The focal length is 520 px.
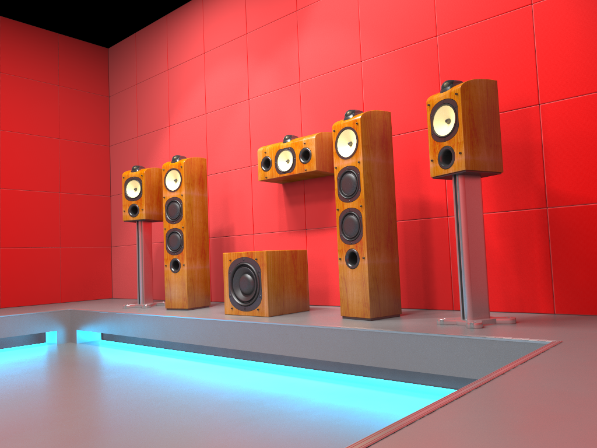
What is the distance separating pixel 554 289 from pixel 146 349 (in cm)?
248

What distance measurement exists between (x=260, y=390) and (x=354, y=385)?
1.34 ft

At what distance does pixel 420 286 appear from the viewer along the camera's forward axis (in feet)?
9.44

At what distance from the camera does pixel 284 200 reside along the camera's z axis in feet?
11.7

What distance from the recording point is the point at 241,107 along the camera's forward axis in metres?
3.88

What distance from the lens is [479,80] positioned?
7.22 ft

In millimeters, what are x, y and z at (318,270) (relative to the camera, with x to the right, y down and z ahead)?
(131, 301, 3355)

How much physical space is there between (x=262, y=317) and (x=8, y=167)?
2955mm

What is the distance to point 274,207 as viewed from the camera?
3.63 metres

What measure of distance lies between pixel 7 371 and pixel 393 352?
85.2 inches

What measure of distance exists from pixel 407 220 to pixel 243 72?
1.78 meters

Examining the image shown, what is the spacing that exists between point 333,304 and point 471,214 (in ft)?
4.25

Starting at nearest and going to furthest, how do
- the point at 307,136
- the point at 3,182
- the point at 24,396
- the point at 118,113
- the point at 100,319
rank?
the point at 24,396, the point at 307,136, the point at 100,319, the point at 3,182, the point at 118,113

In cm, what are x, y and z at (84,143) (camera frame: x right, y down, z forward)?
(-205, -77, 494)

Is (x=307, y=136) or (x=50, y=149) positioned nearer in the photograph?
(x=307, y=136)

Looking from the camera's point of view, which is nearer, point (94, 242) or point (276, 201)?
point (276, 201)

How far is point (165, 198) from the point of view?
3.53 m

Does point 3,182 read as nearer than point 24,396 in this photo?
No

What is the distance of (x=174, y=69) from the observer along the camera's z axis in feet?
14.6

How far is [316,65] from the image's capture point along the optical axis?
3413 millimetres

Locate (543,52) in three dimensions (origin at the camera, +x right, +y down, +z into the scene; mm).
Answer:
(1175, -825, 2484)

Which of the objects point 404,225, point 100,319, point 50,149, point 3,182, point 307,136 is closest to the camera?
point 404,225

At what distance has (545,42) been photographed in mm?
2479
